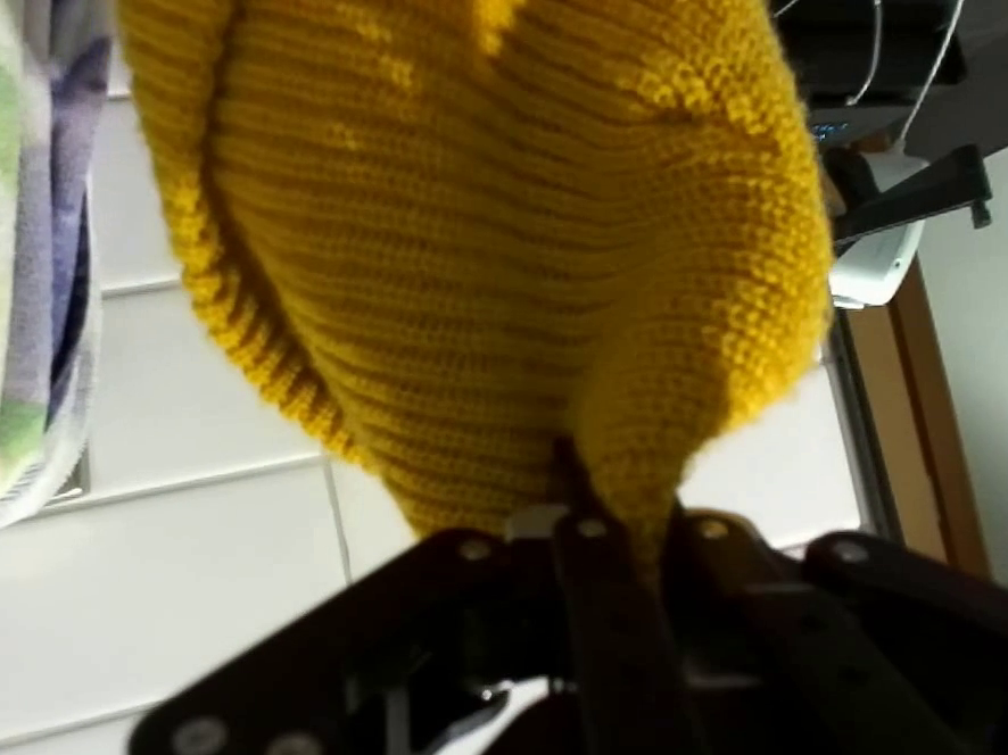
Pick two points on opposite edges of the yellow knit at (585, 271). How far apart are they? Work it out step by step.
Real size ≈ 11.8 cm
Edge pixels: (184, 271), (826, 271)
Apparent size = 826 - 184 = 642 px
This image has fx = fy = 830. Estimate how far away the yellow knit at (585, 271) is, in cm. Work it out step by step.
Distance = focal length × real size / apparent size = 830 × 11.8 / 642 = 15.3 cm
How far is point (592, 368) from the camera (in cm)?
14.9
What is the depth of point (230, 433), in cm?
30.3
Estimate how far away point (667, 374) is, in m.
0.137
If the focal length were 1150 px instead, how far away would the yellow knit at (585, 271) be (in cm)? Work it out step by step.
Distance = focal length × real size / apparent size = 1150 × 11.8 / 642 = 21.1 cm
